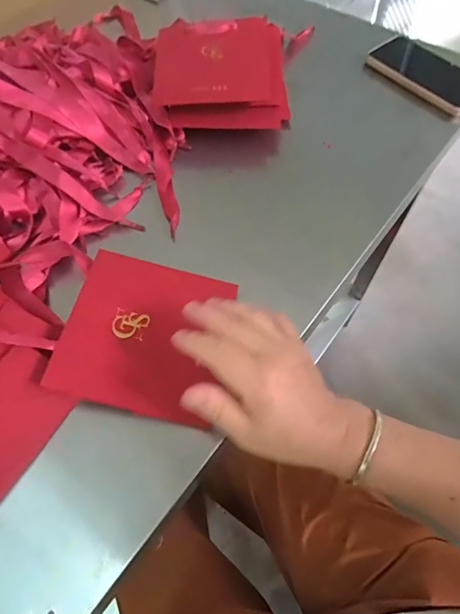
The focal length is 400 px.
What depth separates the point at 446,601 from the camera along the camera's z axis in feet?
1.28

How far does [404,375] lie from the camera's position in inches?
47.95

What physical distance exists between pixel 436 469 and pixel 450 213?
1.35m

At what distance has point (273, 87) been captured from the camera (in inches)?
19.31

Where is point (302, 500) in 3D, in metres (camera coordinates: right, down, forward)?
(0.086, 0.227, 0.474)

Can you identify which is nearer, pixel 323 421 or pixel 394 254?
pixel 323 421

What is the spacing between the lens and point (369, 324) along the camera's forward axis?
1240mm

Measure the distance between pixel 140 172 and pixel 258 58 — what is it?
20.0 cm

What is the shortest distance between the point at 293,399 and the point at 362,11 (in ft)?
5.95

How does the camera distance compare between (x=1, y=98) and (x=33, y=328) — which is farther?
(x=1, y=98)

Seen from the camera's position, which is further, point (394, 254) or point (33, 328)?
point (394, 254)

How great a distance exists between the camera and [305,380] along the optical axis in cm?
29.1

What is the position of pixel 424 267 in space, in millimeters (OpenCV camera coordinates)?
(626, -127, 1297)

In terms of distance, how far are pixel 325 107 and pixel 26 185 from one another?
44.6cm

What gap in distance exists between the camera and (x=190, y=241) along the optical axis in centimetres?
71.4

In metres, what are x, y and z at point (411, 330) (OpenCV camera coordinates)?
(0.568, 0.075, 1.260)

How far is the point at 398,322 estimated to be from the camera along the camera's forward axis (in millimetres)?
1265

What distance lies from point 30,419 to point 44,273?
15.3 cm

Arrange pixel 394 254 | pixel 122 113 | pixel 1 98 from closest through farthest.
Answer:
pixel 1 98 → pixel 122 113 → pixel 394 254

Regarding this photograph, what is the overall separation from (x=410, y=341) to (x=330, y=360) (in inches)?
10.80

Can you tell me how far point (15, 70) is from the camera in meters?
0.44

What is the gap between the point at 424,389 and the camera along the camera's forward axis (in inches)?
47.47

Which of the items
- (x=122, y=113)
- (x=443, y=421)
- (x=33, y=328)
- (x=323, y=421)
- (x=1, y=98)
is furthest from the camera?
(x=443, y=421)
